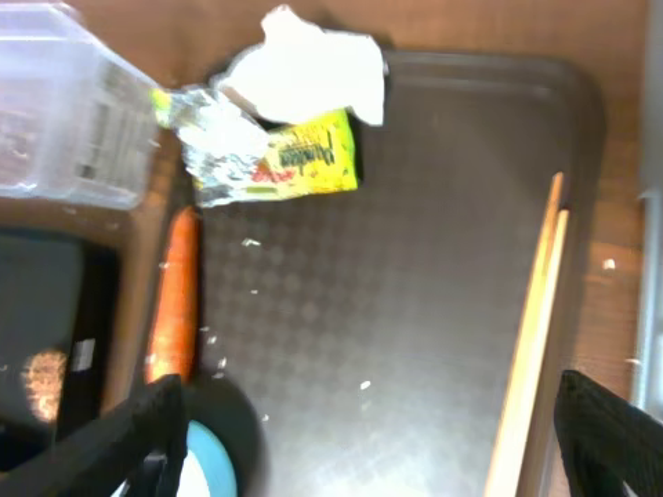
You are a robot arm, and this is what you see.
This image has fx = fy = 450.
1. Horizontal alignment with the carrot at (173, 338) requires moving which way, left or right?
Left!
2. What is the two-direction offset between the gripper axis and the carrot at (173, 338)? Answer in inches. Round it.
It's 6 in to the left and 5 in down in the gripper's frame.
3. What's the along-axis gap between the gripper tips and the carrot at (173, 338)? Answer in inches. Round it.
7 in or so.
